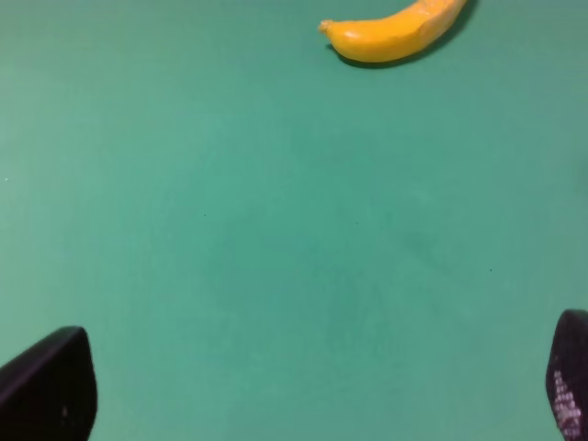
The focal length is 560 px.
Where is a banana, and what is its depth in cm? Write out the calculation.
Position in the image: (395, 31)
Opposite edges: (333, 46), (455, 20)
Apparent size = sqrt((455 - 333)^2 + (46 - 20)^2) = 125 px
Physical size: about 11.4 cm
Depth = focal length * physical size / apparent size = 560 * 11.4 / 125 = 51.1 cm
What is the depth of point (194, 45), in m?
0.53
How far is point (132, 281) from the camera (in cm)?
39.7
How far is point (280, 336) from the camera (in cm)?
37.1
